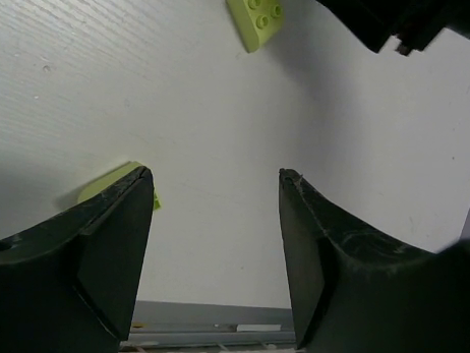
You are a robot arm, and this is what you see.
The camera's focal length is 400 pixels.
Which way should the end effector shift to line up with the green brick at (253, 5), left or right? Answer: right
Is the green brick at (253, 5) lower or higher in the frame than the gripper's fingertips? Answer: higher
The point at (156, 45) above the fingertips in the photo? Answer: yes
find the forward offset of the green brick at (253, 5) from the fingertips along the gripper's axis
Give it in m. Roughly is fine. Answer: 0.17 metres
